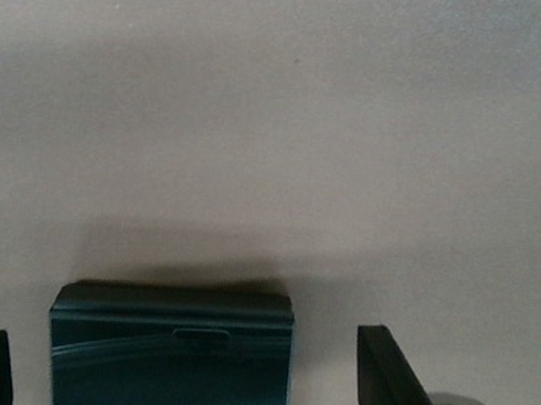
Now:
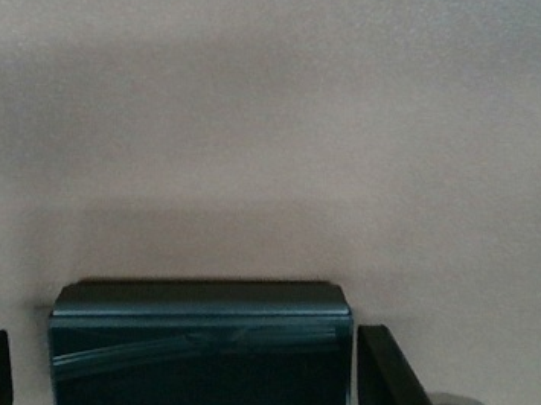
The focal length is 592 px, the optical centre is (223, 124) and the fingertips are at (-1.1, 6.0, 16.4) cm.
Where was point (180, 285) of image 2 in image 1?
[169, 290]
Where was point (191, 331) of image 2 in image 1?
[181, 329]
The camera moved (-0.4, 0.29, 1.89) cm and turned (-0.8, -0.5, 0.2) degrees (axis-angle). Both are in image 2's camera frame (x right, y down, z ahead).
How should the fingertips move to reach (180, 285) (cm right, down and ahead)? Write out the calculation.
In image 1: (169, 290)
Lens distortion: small
Corrected for the turn = (169, 290) rotated by (0.8, 0.5, -0.2) degrees = (175, 281)
Parallax in x = 175 - 180 = -5 px, too small to triangulate
Depth by eye ≈ 14.7 cm
Right of the camera = (x - centre x) * depth / focal length = (180 - 223) * 14.7 / 592 = -1.1 cm
Down from the camera = (y - centre y) * depth / focal length = (285 - 124) * 14.7 / 592 = 4.0 cm
From the fingertips = (right, down, depth) - fingertips = (-1.1, 4.0, 14.7) - (-1.1, 6.0, 16.4) = (0.0, -2.0, -1.7) cm
Would closing now pinch that exact spot? no
